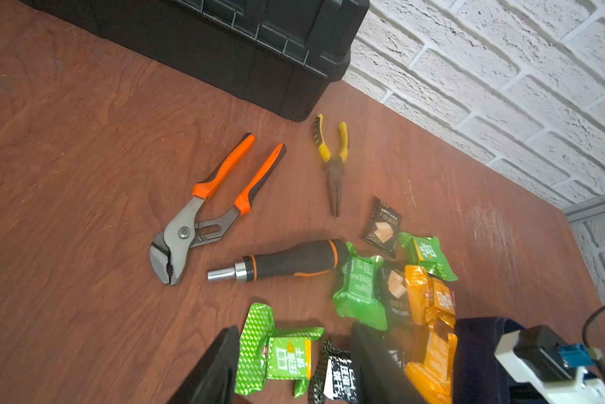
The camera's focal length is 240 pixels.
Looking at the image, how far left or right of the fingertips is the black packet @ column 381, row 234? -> right by 0.116 m
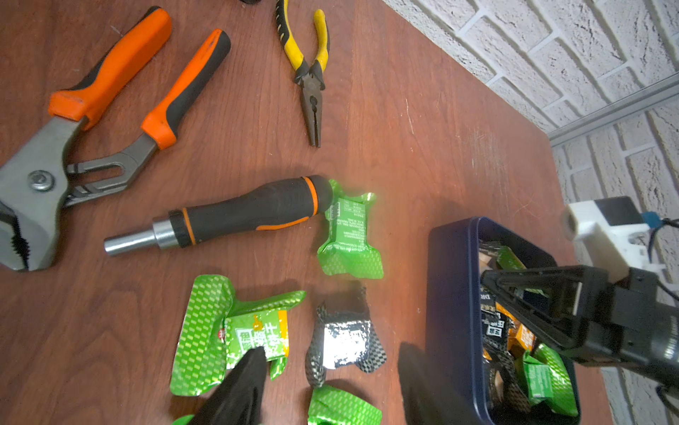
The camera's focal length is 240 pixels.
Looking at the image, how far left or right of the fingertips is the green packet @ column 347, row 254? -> right by 0.012 m
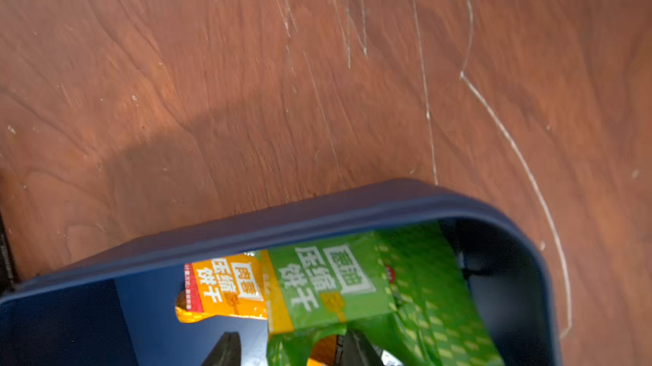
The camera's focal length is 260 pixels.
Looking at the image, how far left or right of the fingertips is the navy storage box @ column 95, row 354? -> left by 0.104 m
